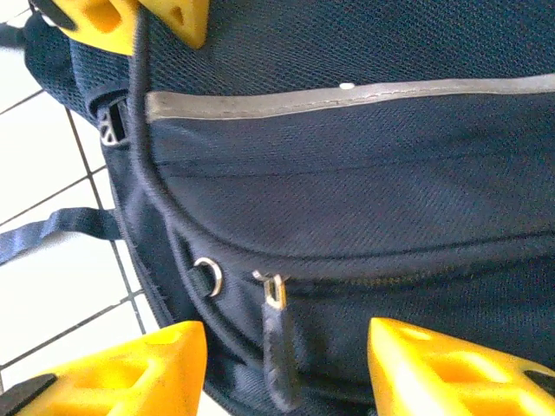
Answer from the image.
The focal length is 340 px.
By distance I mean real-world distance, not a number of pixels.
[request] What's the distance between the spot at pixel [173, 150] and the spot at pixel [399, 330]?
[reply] Taking depth into account, the spot at pixel [173, 150] and the spot at pixel [399, 330] are 73 millimetres apart.
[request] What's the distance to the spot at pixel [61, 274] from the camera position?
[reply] From the viewpoint of this photo, the spot at pixel [61, 274] is 235 millimetres away.
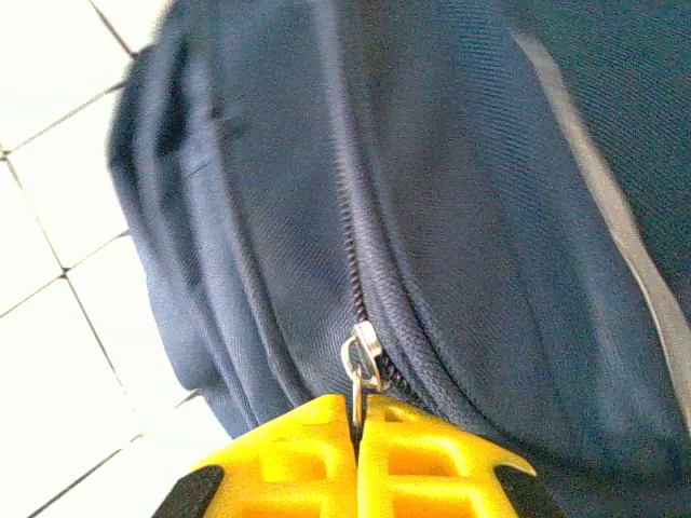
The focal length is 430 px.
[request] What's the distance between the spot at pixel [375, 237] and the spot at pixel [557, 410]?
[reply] Taking depth into account, the spot at pixel [375, 237] and the spot at pixel [557, 410] are 54 millimetres apart.
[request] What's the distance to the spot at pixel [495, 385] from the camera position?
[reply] From the viewpoint of this photo, the spot at pixel [495, 385] is 89 millimetres away.
